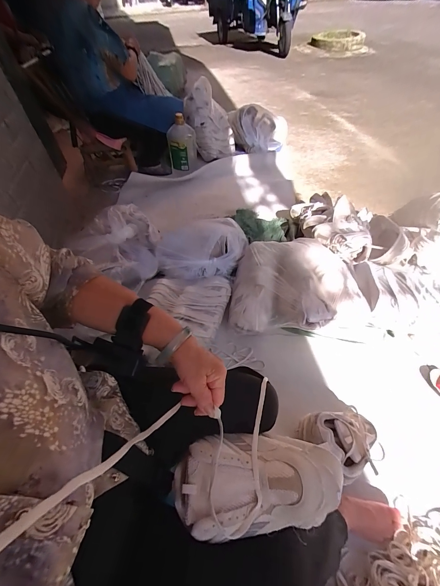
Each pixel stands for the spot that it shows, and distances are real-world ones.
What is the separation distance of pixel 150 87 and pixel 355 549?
7.347ft

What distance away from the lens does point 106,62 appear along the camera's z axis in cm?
130.2

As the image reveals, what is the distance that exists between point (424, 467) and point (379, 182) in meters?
1.634

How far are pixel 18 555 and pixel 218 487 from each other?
24.8 centimetres

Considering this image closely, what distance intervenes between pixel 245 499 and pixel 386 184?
1963mm

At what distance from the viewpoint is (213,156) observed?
1.758 meters

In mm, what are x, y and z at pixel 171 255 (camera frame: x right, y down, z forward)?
(-184, -143, 1007)

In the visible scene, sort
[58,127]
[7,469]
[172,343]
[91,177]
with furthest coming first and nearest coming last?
[58,127]
[91,177]
[172,343]
[7,469]

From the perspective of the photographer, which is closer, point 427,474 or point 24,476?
point 24,476

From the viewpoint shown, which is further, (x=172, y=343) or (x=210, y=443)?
(x=210, y=443)

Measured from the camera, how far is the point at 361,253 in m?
1.001

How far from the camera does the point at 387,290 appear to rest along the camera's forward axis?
0.921 meters

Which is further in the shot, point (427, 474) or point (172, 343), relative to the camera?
point (427, 474)

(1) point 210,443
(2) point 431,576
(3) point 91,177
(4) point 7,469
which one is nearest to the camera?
(4) point 7,469

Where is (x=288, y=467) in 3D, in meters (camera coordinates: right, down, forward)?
(0.097, 0.248, 0.377)

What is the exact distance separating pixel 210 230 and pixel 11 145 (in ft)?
2.569

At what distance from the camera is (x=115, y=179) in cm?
162.1

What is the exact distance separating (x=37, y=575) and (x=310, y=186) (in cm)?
184.4

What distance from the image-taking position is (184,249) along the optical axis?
98.7 centimetres

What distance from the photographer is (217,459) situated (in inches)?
15.24

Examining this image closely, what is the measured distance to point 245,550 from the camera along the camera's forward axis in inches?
15.74

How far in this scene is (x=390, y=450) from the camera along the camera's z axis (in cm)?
77.5

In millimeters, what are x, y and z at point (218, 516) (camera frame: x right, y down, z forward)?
(-1, 298, 353)
